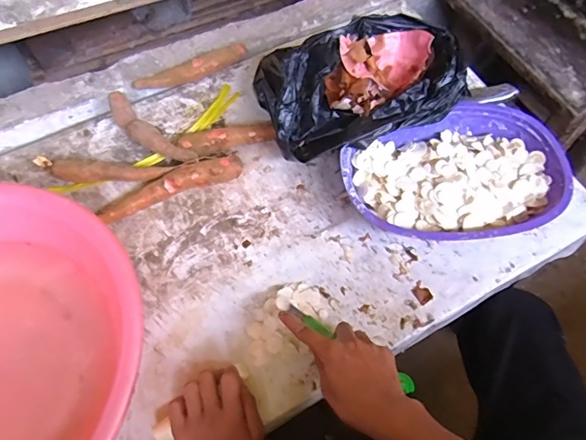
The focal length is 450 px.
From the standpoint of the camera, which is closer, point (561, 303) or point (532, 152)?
point (532, 152)

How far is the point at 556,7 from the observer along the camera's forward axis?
0.85 metres

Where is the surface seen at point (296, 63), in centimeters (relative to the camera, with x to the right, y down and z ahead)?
(0.4, -21.4, 61.8)

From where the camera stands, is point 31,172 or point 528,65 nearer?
point 31,172

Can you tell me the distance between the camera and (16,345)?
1.864 ft

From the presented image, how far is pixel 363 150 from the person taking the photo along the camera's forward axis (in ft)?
2.09

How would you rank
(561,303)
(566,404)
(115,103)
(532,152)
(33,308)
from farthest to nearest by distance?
(561,303)
(115,103)
(532,152)
(33,308)
(566,404)

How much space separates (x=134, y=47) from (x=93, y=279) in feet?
4.11

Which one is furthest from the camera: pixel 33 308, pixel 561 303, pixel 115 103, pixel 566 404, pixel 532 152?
pixel 561 303

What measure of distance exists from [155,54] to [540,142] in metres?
0.65

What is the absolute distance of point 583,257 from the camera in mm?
1257

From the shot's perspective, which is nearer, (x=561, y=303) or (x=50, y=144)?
(x=50, y=144)

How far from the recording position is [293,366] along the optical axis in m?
0.56

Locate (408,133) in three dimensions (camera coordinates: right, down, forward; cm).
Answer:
(17.6, -13.2, 68.9)

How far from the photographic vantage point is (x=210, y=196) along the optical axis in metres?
0.68

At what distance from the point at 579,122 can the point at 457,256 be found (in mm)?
366

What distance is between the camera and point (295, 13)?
855mm

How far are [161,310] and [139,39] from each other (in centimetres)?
130.0

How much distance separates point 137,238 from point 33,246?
0.13 meters

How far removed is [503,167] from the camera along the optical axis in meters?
0.64

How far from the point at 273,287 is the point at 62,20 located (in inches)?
24.50

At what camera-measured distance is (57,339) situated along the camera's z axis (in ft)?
1.85

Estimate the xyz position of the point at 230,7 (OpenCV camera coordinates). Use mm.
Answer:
(-237, -803, 1712)
